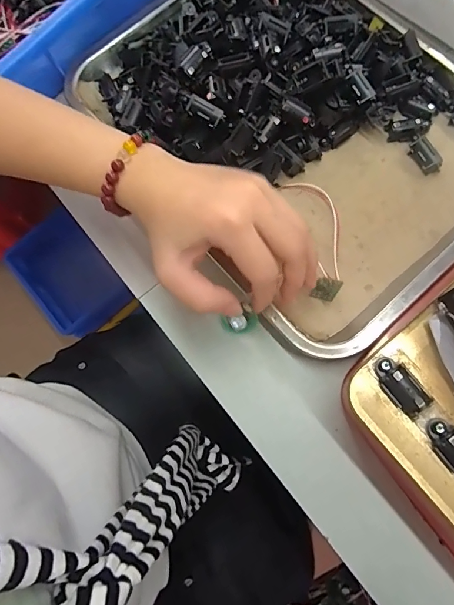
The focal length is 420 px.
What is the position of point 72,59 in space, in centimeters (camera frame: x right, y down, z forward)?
(-13.0, -21.8, 37.7)

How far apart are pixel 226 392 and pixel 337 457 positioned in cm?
9.3

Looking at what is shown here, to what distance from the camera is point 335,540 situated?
28.0cm

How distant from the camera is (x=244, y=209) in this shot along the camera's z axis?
0.763ft

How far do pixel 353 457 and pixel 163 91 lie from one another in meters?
0.307

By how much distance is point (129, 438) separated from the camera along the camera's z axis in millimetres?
439

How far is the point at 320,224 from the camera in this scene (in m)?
0.322

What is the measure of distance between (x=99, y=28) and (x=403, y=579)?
485mm

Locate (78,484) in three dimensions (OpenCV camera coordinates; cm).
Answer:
(-10.3, 13.1, 33.8)

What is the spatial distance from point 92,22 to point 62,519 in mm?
382

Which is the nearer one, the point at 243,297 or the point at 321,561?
the point at 243,297

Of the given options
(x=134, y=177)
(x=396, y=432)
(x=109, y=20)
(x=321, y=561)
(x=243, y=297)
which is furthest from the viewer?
(x=321, y=561)

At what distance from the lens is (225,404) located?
0.325m

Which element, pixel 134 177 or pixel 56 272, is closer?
pixel 134 177

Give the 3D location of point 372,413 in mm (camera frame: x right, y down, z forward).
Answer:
(87, 63, 235)

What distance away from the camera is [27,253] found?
955 millimetres

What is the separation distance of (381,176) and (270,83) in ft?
0.381

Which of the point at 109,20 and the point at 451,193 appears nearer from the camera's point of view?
the point at 451,193

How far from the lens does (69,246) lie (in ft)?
3.100

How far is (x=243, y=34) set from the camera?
32.8cm

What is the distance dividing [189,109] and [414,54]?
189mm

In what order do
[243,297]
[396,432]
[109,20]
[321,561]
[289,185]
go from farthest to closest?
1. [321,561]
2. [109,20]
3. [289,185]
4. [243,297]
5. [396,432]

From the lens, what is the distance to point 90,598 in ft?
0.819
